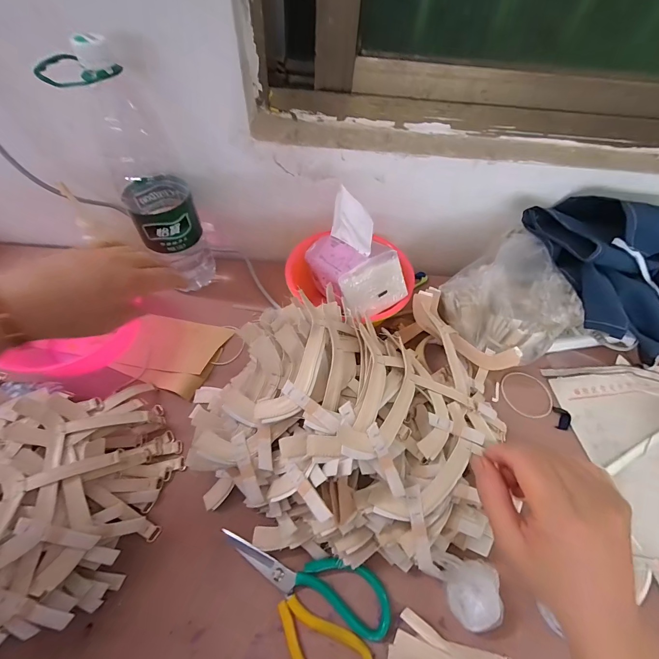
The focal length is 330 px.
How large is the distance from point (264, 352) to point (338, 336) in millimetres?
85

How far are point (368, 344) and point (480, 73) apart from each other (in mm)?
375

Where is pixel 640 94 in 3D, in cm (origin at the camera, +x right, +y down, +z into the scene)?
(40.8, -30.8, 43.5)

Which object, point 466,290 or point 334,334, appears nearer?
point 334,334

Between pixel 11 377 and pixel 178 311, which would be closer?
pixel 11 377

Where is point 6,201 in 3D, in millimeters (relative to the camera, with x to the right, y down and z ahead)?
(-646, -255, 664)

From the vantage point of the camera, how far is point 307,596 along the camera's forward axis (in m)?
0.351

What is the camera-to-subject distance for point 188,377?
47.2 centimetres

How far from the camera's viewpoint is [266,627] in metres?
0.339

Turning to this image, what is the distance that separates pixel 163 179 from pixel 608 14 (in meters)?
0.578

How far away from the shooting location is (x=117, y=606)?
13.39 inches

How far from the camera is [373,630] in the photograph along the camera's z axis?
33.9 centimetres

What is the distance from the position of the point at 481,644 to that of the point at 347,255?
456 millimetres

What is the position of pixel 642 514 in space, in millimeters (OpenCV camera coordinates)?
(394, 233, 418)

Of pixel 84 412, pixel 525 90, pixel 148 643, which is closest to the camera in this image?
pixel 148 643

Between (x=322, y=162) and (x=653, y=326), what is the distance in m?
0.501

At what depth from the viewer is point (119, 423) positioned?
0.396 m

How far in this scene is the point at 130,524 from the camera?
35.9cm

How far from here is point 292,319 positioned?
41.1cm

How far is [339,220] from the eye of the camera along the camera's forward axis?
45.9cm

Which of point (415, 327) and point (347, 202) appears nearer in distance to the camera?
point (347, 202)

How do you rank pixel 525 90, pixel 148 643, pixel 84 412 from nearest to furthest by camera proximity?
pixel 148 643 → pixel 84 412 → pixel 525 90

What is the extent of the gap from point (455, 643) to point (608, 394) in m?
0.409
